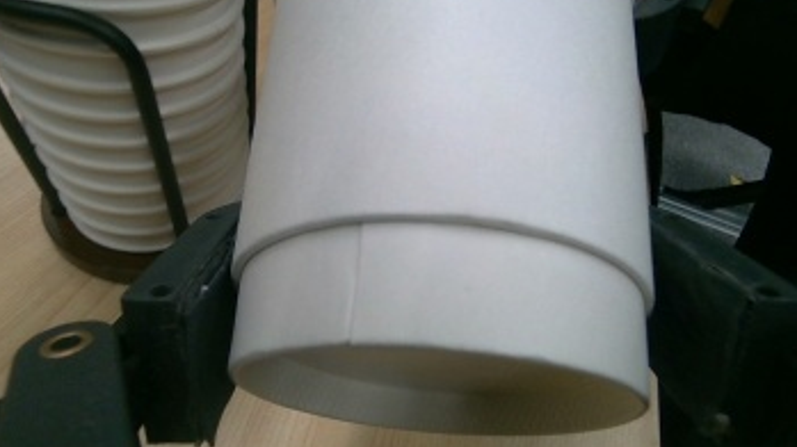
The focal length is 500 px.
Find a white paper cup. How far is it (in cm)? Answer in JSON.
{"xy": [444, 256], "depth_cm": 5.6}
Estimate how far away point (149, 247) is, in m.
0.220
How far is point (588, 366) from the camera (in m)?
0.057
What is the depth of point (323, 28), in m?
0.071
